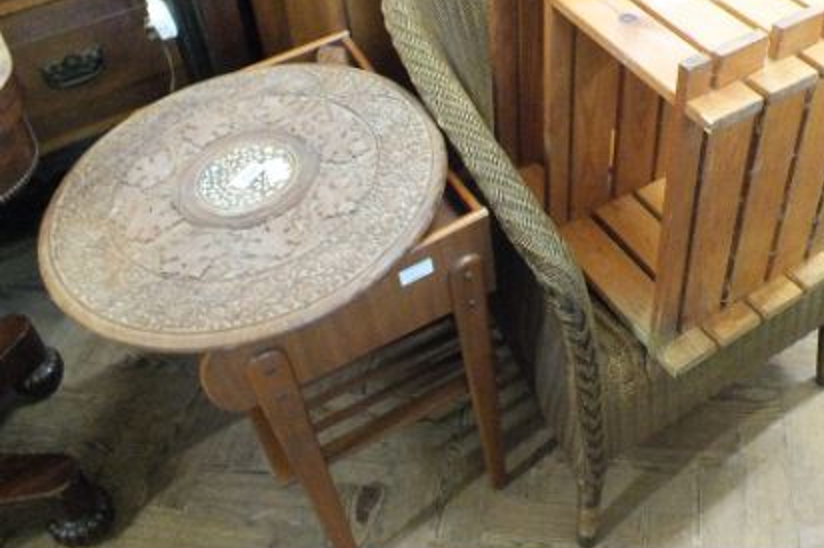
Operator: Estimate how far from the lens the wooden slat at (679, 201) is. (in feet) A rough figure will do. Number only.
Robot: 4
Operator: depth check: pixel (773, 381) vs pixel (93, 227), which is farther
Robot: pixel (773, 381)
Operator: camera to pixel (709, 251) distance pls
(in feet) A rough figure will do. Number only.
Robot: 4
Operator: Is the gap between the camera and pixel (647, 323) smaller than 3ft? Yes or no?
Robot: no
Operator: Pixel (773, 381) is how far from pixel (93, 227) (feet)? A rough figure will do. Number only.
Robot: 3
